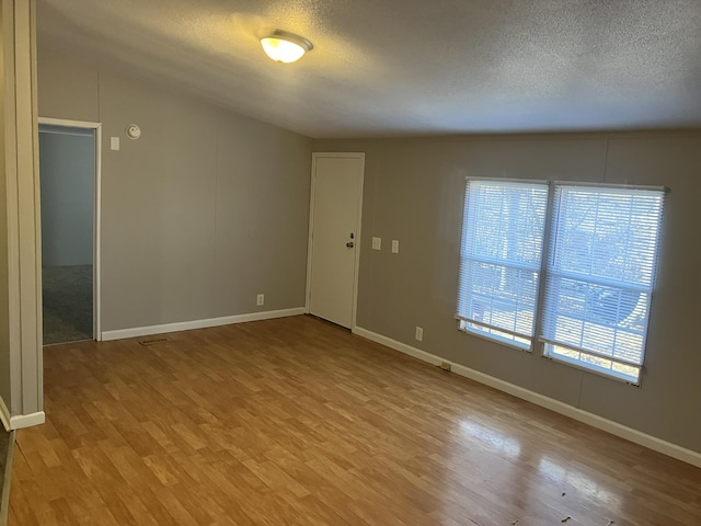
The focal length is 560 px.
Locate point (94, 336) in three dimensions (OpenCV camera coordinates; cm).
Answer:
(-239, 69, 522)

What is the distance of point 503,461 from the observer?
3.39 metres

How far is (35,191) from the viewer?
3.32m

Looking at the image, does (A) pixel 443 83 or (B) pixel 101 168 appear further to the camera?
(B) pixel 101 168

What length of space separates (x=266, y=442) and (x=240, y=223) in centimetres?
300

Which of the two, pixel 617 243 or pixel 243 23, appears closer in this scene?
pixel 243 23

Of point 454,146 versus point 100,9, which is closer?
point 100,9

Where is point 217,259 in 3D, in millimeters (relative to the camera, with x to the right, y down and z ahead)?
(-1390, -40, 5844)

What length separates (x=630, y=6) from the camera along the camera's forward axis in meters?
2.05

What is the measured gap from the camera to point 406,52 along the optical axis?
9.82 ft

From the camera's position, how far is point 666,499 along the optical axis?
10.1ft

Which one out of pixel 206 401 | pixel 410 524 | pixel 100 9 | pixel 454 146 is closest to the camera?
pixel 410 524

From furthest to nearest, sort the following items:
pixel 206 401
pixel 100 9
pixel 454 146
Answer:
pixel 454 146 → pixel 206 401 → pixel 100 9

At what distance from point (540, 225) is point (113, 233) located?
3.72 metres

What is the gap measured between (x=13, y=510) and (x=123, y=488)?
1.57 ft

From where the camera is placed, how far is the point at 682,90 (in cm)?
279

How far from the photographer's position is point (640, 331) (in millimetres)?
3715

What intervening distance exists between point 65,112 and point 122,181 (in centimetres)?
73

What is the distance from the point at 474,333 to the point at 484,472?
168cm

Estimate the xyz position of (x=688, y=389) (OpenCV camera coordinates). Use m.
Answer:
(2.12, 0.79, 3.52)

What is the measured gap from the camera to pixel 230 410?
12.8 feet

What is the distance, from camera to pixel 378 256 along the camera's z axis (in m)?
5.71

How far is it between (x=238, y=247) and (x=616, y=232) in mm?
3722
